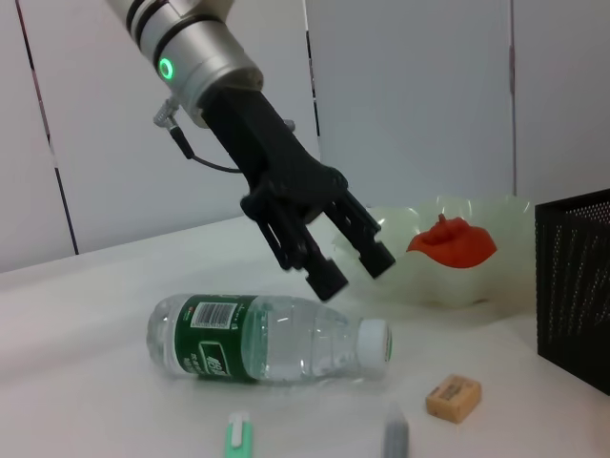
Q: From where this photo was taken, how far away is the point at (372, 348)? Measure in centimeters.
A: 38.7 centimetres
Q: Need depth of the point at (520, 101) from the camera. Measure in centimeters.
A: 60.1 centimetres
Q: How far does the camera sit from the point at (210, 292)? Measure in centimeters.
A: 60.6 centimetres
Q: For my depth test, please say which of the point at (47, 135) and the point at (592, 375) is the farther object.
A: the point at (47, 135)
Q: From the camera, how far is the point at (301, 118)? Measure in centimeters.
A: 94.4 centimetres
Q: How far does the point at (210, 292) sit from the point at (372, 348)? Measure in centimeters.
A: 26.4 centimetres
